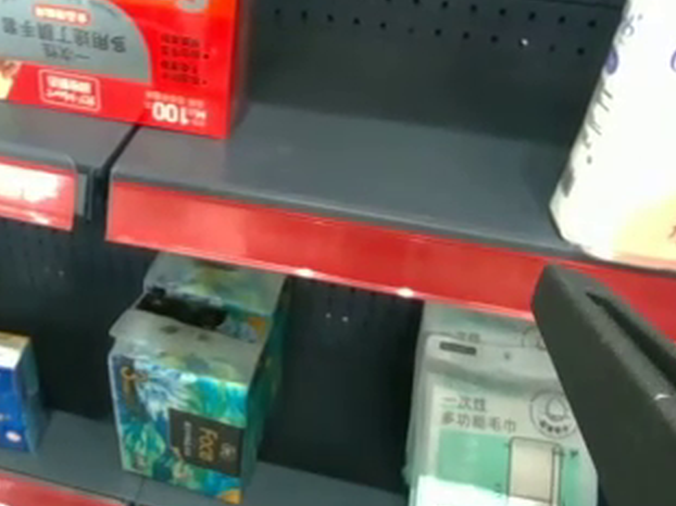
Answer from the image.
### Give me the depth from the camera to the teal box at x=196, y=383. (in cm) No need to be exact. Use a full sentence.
The teal box at x=196, y=383 lies at roughly 59 cm from the camera.

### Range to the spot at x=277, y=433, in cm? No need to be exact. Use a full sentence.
The distance between the lens and the spot at x=277, y=433 is 76 cm.

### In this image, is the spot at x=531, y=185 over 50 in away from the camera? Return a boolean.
false

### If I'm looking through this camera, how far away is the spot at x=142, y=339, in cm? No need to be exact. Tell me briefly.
The spot at x=142, y=339 sits 58 cm from the camera.

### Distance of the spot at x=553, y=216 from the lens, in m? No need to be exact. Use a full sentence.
The z-distance from the camera to the spot at x=553, y=216 is 0.47 m.

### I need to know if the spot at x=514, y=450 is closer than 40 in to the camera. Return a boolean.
true

